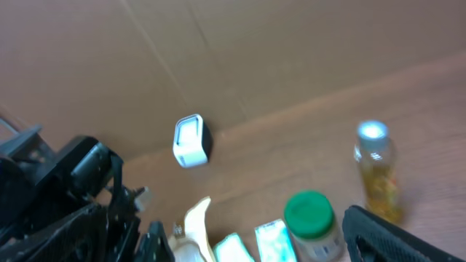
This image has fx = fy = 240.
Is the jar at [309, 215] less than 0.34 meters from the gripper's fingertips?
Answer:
Yes.
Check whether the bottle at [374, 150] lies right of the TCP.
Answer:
Yes.
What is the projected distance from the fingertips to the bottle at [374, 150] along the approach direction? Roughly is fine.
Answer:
About 0.17 meters.
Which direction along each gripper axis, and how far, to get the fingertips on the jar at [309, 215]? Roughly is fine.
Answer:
Right: 0.10 meters, down: 0.16 meters and forward: 0.17 meters.
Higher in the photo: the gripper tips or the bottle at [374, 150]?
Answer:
The bottle at [374, 150].
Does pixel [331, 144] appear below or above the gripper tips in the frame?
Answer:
Above.
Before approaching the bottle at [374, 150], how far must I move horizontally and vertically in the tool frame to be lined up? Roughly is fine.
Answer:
Right: 0.17 meters and down: 0.06 meters.
